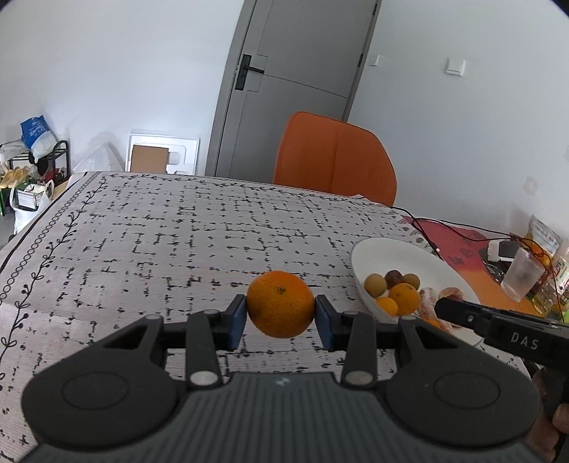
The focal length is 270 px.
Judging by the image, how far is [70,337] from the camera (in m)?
0.151

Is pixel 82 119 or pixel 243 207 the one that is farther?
pixel 82 119

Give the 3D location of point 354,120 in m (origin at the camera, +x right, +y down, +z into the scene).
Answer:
(0.481, -0.794, 1.619)

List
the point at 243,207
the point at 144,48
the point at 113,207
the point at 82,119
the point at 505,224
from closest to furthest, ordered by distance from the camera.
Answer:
the point at 113,207 < the point at 243,207 < the point at 505,224 < the point at 144,48 < the point at 82,119

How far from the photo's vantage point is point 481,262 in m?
0.524

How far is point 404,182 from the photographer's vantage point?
47.06 inches

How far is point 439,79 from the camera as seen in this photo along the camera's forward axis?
91.2cm

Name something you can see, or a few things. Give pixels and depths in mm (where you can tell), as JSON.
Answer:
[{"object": "white plate", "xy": [402, 253], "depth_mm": 363}, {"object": "plastic cup", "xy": [522, 274]}]

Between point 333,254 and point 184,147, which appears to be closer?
point 333,254

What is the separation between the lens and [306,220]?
43.1 cm

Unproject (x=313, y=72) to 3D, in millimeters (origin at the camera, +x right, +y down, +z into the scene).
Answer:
(195, -1062, 1456)

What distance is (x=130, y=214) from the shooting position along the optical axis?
0.319 m

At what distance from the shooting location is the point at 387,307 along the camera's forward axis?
25.9 centimetres

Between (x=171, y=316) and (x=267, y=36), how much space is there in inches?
65.24

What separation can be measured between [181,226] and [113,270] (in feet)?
0.396

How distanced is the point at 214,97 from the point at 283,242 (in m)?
1.423

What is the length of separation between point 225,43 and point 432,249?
60.64 inches

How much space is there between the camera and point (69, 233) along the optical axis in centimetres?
24.9
